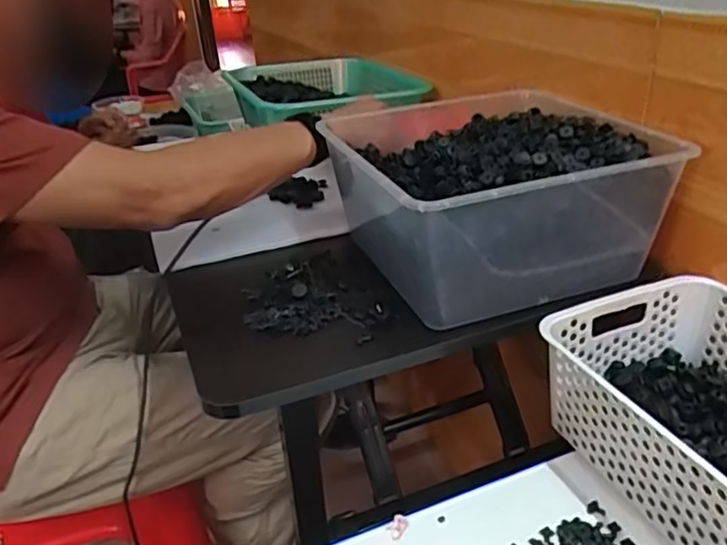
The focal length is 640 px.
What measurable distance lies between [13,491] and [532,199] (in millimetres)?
667

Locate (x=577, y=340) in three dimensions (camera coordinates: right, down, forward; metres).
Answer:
(0.206, 0.065, 0.613)

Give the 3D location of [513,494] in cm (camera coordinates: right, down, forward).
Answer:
(13.0, 19.3, 55.3)

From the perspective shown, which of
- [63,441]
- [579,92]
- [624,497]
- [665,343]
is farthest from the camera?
[579,92]

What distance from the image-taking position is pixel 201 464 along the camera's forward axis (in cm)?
81.7

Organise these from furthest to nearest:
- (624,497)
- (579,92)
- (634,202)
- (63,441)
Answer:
(579,92)
(63,441)
(634,202)
(624,497)

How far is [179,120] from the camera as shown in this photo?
2075 mm

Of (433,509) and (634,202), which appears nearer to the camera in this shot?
(433,509)

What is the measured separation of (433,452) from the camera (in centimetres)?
146.0

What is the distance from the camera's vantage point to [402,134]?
33.26 inches

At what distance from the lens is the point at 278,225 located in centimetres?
84.6

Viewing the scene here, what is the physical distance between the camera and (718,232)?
645 millimetres

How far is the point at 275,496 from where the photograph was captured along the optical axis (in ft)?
3.04

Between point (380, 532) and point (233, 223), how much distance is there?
49.3 cm

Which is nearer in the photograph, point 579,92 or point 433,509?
point 433,509

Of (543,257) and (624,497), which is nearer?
(624,497)

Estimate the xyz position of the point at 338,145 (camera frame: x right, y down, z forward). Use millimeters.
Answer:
(-29, -149, 749)

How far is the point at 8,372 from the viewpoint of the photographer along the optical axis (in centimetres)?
73.8

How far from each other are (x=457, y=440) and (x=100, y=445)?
0.89 metres

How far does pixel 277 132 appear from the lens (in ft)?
2.42

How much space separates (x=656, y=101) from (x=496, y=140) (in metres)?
0.17

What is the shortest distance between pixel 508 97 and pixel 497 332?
36.4 cm

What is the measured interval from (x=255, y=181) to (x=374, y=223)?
0.17m
